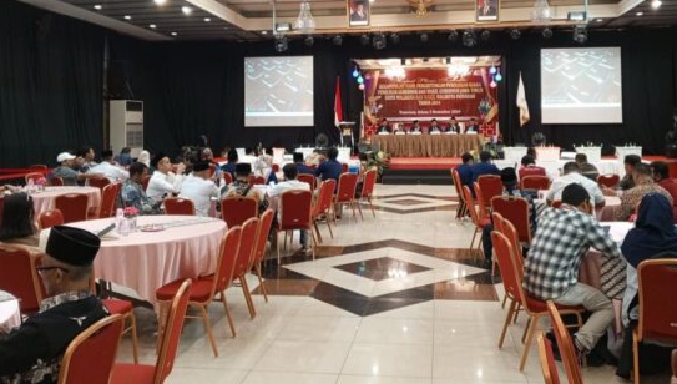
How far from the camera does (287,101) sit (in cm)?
1856

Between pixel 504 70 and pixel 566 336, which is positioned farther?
pixel 504 70

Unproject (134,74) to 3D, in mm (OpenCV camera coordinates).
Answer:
(-5945, -3430, 17686)

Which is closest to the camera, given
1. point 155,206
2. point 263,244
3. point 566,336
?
point 566,336

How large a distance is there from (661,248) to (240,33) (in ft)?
49.5

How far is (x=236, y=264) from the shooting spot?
4.43 m

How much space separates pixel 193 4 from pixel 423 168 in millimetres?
7153

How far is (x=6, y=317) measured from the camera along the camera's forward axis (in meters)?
2.58

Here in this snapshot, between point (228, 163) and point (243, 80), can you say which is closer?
point (228, 163)

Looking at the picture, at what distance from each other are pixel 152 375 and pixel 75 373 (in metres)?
0.71

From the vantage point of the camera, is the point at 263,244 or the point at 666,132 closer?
the point at 263,244

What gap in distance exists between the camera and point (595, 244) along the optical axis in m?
3.70

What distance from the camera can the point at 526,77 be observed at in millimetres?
17238

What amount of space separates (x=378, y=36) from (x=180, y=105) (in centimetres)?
696

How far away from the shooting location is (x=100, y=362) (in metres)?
2.14

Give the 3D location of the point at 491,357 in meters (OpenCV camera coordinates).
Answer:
(1.05, 1.13, 4.07)

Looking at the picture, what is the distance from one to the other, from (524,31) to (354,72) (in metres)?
5.10

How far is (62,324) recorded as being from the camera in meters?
2.04

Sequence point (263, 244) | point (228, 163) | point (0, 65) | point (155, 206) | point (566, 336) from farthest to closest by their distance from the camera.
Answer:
point (0, 65), point (228, 163), point (155, 206), point (263, 244), point (566, 336)

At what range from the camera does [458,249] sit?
25.1 ft

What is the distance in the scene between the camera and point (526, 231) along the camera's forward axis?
608 cm

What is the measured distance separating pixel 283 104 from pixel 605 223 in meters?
14.5

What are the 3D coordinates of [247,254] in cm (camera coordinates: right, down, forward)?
(-69, 48, 461)
